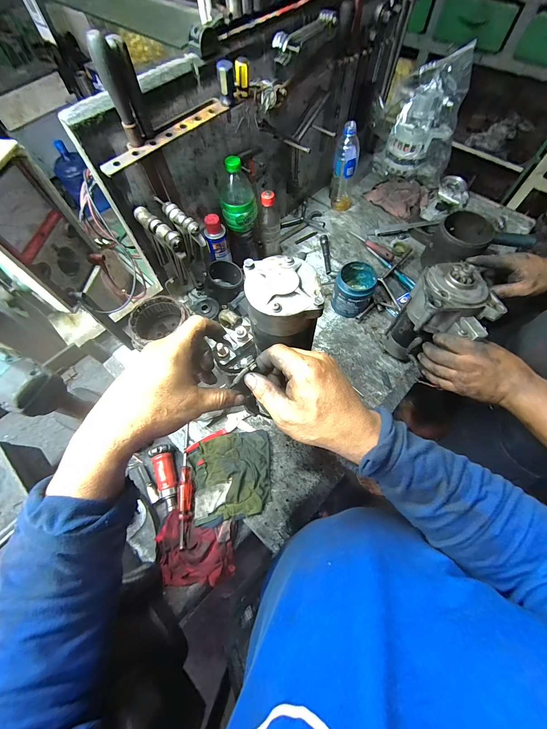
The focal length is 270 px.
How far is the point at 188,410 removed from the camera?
0.835 feet

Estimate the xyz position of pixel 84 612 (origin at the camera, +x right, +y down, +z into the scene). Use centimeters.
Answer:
(-14.8, 19.4, 21.3)

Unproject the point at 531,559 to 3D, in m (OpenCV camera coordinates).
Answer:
(0.233, 0.176, 0.245)

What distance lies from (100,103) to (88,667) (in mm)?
628

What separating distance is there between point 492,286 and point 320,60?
1.922ft

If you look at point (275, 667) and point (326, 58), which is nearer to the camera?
point (275, 667)

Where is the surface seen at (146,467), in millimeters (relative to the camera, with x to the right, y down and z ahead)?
(-269, 220, 578)

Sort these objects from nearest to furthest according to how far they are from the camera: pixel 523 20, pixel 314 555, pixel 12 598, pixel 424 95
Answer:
pixel 12 598 < pixel 314 555 < pixel 424 95 < pixel 523 20

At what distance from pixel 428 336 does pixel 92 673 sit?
1.953ft

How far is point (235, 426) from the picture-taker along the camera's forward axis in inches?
22.66

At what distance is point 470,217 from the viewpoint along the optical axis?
0.677 m

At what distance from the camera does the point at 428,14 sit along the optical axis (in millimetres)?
1085

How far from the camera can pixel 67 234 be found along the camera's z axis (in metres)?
0.402

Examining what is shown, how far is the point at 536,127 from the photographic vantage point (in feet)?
3.924

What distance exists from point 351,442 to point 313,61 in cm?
76.2

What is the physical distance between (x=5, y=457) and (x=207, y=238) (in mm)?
564

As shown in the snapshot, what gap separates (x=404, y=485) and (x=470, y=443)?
577mm

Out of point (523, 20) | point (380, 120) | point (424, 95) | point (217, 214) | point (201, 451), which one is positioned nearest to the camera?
point (201, 451)

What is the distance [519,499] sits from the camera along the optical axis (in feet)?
0.876

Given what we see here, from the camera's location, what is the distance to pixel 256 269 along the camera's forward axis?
11.63 inches

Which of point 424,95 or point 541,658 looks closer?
point 541,658

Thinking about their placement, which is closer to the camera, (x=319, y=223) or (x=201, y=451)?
(x=201, y=451)

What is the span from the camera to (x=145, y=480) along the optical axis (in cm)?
55.5
